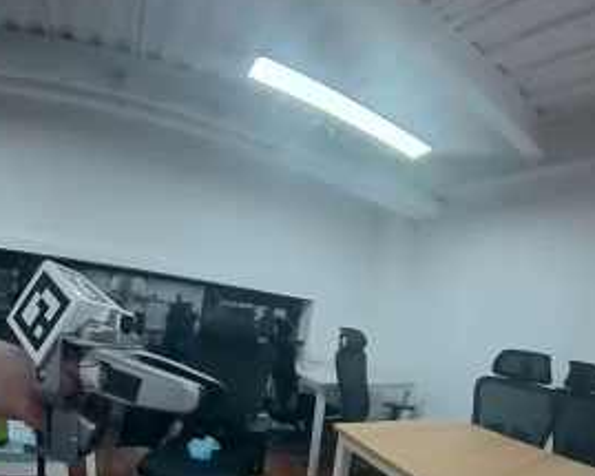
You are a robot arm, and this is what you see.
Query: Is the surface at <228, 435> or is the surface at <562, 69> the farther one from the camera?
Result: the surface at <562, 69>
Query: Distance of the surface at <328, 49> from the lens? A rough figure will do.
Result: approximately 1.8m
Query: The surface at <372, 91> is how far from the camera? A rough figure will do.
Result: approximately 2.2m
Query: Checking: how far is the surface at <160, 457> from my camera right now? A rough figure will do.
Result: approximately 1.1m
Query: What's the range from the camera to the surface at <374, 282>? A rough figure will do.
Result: approximately 3.0m
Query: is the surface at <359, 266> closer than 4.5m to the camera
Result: yes
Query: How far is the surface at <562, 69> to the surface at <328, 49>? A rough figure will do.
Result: approximately 1.2m
